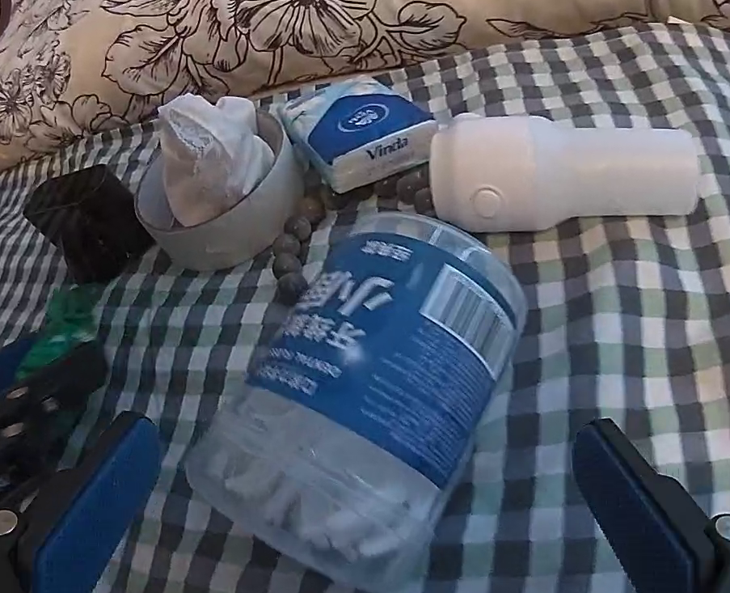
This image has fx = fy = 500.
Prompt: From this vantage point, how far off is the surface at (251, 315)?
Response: 19.5 cm

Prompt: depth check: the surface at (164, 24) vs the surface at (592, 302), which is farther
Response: The surface at (164, 24)

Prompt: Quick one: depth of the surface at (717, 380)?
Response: 12.9 cm

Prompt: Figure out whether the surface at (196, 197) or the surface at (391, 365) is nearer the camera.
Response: The surface at (391, 365)

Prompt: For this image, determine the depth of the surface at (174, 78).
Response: 29.1 cm

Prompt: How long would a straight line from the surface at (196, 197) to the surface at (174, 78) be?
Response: 14.2 cm

